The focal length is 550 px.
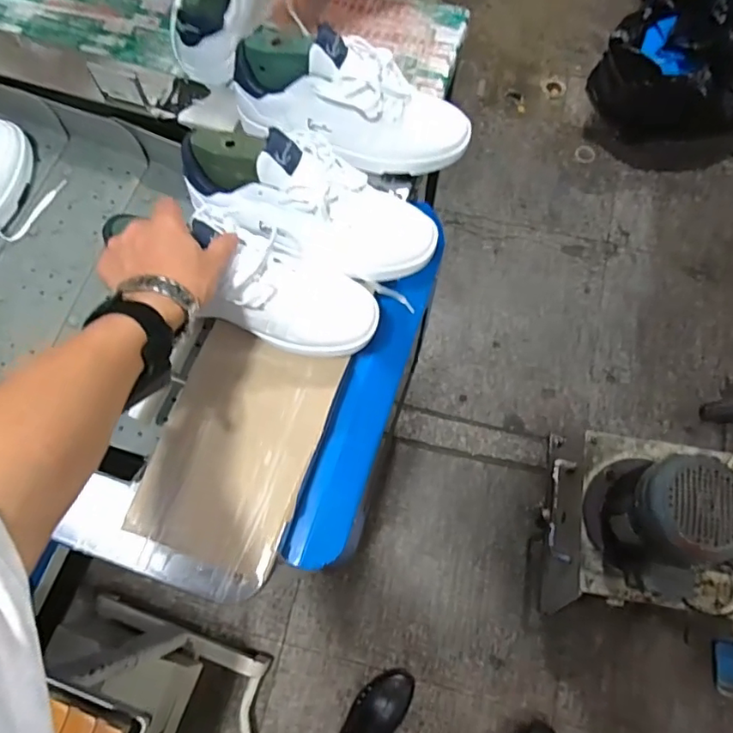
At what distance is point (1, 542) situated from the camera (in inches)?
10.11

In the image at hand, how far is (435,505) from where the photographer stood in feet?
4.278

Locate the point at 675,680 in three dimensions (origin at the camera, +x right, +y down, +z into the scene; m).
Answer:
(0.657, 0.668, 1.164)

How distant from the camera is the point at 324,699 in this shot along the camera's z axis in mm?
1173

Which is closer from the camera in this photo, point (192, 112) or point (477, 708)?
point (192, 112)

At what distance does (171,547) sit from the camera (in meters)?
0.552

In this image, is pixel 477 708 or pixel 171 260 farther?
pixel 477 708

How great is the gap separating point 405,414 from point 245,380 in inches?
31.93

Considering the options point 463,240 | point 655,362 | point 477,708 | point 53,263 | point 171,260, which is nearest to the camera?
point 171,260

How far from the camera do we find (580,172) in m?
1.600

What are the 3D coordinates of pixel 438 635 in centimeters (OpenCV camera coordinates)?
(15.9, 59.5, 121.0)

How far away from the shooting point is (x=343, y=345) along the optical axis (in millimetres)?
589

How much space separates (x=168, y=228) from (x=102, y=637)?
1.007m

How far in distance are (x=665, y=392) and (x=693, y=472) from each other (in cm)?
58.3

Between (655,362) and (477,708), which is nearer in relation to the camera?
(477,708)

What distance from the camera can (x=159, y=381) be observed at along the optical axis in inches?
17.92

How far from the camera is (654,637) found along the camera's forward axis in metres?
1.191

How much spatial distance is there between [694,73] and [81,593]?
197.5cm

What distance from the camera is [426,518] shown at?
1.292 m

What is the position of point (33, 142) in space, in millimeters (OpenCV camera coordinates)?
(-452, -304, 742)

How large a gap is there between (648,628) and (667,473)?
545 millimetres

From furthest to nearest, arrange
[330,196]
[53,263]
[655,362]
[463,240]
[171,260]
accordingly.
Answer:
1. [463,240]
2. [655,362]
3. [53,263]
4. [330,196]
5. [171,260]

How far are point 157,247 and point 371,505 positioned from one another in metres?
0.975
